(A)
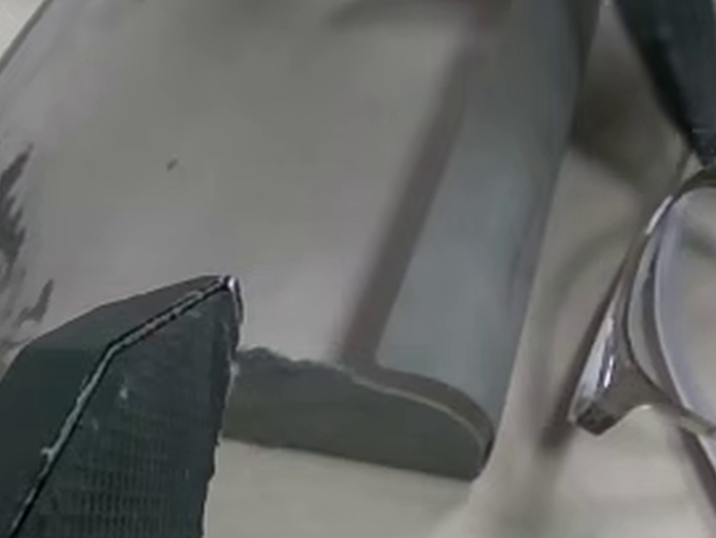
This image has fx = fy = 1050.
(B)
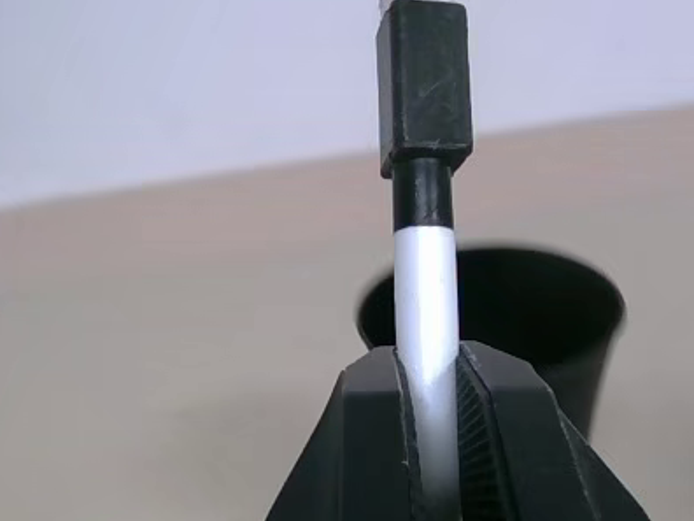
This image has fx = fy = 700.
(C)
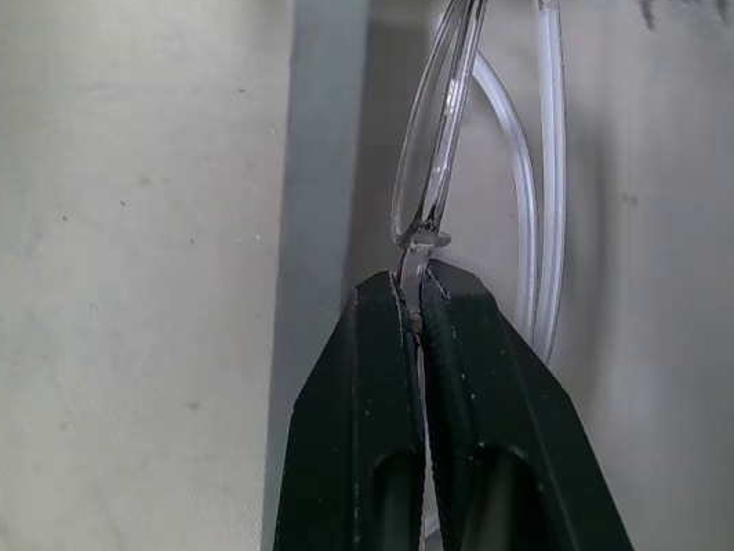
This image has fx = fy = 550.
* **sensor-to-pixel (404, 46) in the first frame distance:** 0.229 m
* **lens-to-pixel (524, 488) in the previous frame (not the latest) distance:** 0.062 m
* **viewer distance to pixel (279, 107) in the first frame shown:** 0.223 m
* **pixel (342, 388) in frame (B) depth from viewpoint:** 0.079 m
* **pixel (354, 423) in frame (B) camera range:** 0.071 m
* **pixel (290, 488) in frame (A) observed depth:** 0.163 m
